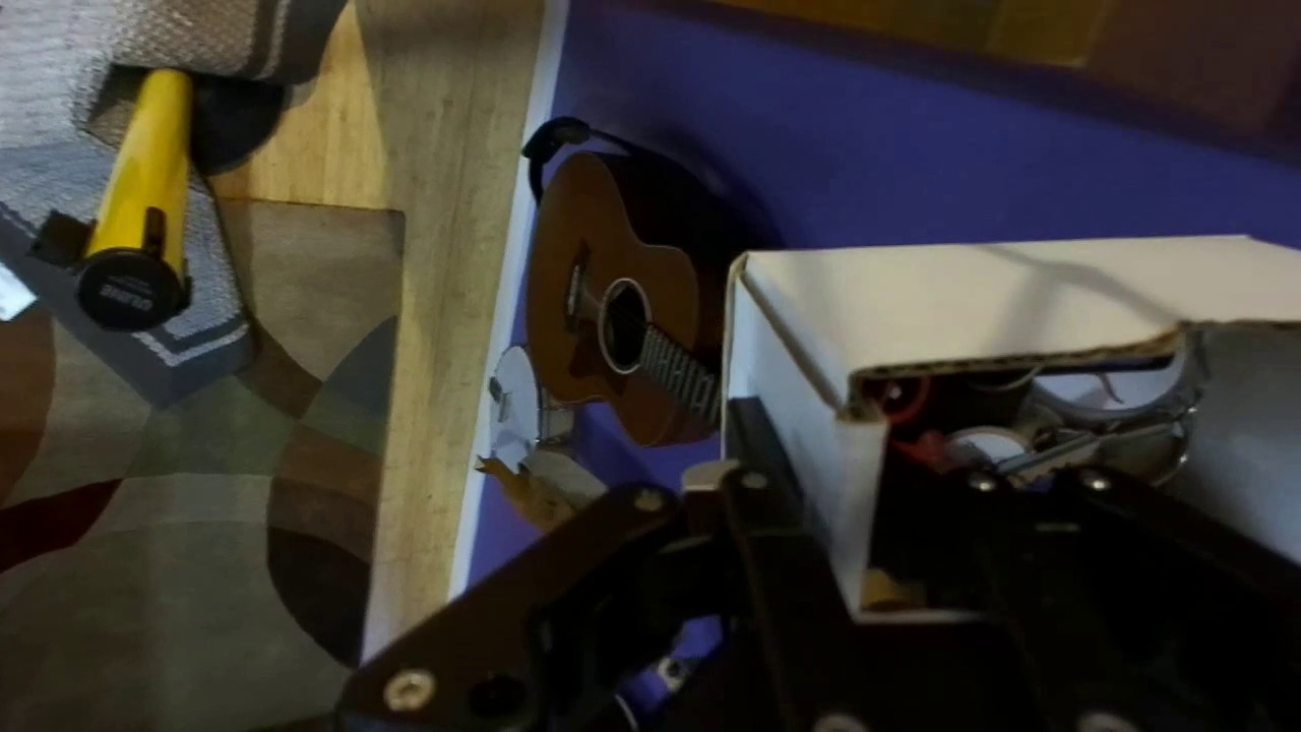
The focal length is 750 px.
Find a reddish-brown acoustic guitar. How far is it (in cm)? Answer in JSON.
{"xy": [638, 240], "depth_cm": 88.2}
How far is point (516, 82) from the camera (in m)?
1.540
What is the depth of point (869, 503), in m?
0.122
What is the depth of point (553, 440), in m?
1.308
